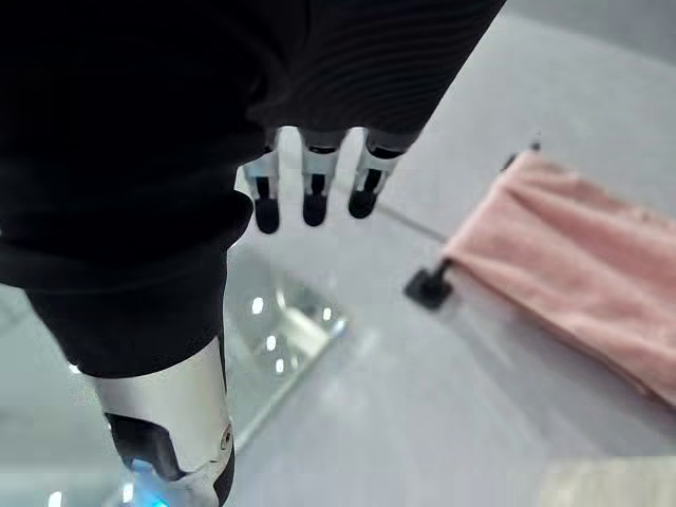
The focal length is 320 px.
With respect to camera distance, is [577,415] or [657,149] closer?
[577,415]

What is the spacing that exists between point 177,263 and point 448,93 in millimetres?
798

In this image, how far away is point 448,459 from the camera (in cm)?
37.8

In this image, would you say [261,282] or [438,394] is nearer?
[438,394]

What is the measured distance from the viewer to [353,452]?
39.3 cm

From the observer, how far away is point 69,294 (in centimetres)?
6.2

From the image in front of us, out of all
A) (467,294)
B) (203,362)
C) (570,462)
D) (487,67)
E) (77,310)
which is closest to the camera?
(77,310)

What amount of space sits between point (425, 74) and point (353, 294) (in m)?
0.428

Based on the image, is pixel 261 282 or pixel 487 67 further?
pixel 487 67

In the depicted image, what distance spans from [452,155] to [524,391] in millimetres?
421

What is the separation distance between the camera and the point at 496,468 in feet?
1.194

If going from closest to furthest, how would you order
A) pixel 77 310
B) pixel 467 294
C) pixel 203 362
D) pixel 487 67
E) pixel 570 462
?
pixel 77 310, pixel 203 362, pixel 570 462, pixel 467 294, pixel 487 67

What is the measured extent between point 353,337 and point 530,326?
0.247 metres

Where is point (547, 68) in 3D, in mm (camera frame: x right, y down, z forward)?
(490, -446, 702)

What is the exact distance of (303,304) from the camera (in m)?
0.491

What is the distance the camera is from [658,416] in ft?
1.193

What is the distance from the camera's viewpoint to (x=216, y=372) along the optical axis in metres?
0.099

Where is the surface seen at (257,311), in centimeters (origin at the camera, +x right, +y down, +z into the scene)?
(-11.3, 7.0, 49.5)

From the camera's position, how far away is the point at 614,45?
71.8cm

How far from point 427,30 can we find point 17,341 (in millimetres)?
693

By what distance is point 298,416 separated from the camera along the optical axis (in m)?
0.419

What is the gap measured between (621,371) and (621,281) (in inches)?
4.54

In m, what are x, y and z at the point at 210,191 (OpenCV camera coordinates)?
(-0.023, -0.014, 0.060)
